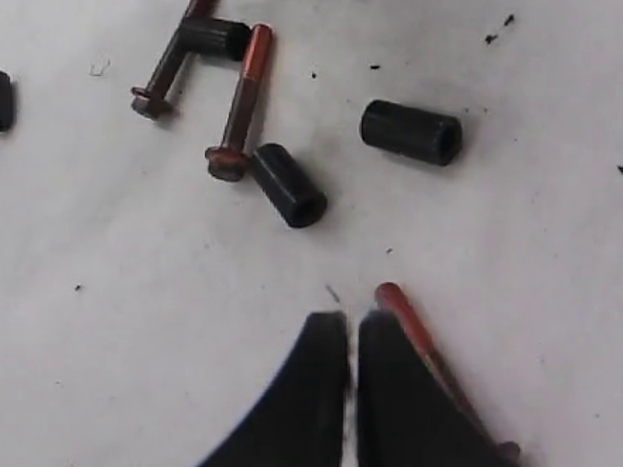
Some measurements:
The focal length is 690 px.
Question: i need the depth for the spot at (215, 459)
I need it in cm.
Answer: 7.7

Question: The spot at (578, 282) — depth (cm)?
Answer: 21.2

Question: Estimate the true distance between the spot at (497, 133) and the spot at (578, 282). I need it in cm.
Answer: 6.0

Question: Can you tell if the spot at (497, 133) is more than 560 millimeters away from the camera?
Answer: No

